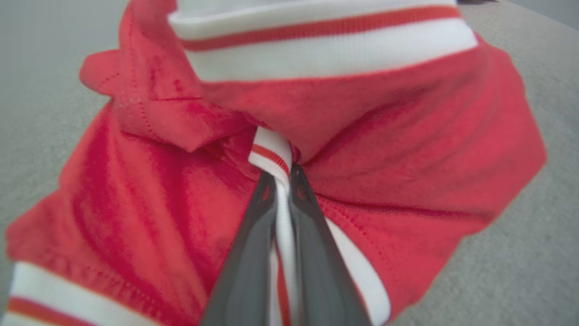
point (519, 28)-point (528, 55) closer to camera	Point (528, 55)
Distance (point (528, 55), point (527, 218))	187mm
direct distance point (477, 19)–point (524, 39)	50mm
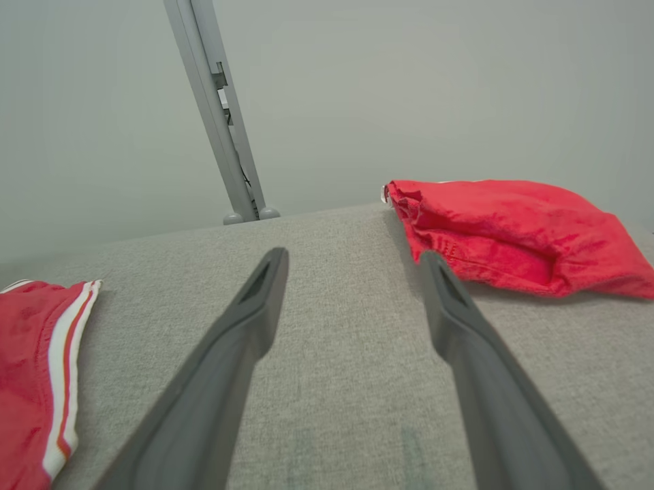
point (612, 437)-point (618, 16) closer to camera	Point (612, 437)
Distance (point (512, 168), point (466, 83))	193mm
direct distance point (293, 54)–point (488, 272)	469mm
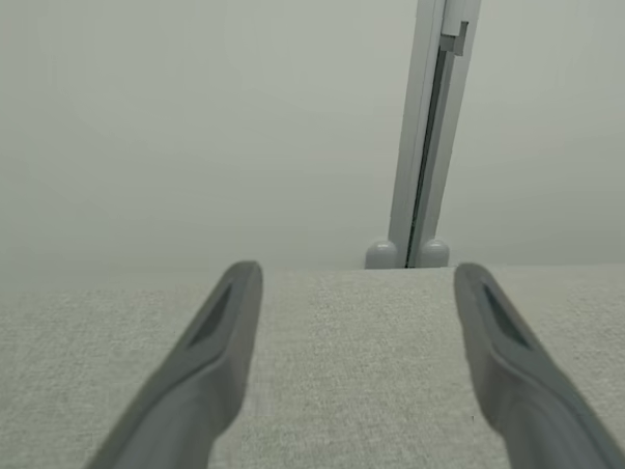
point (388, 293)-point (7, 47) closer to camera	Point (388, 293)
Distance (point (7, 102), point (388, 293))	421mm
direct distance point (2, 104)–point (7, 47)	54mm
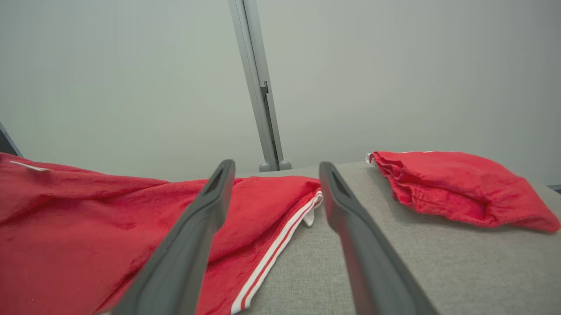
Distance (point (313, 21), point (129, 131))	667mm
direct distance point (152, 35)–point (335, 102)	540mm
